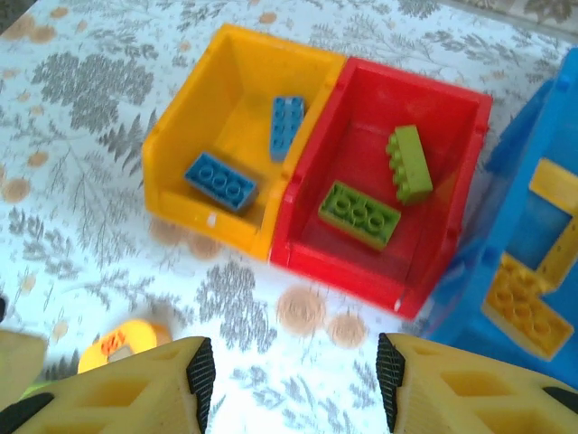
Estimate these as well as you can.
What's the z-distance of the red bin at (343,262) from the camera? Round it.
about 0.27 m
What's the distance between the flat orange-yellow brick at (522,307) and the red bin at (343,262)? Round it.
about 0.14 m
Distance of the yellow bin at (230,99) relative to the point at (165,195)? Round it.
about 0.12 m
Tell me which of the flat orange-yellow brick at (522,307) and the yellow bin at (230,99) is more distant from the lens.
the yellow bin
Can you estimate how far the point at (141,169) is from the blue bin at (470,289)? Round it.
about 0.32 m
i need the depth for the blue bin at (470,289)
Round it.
about 0.19 m
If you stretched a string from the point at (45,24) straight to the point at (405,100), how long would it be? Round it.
about 0.46 m
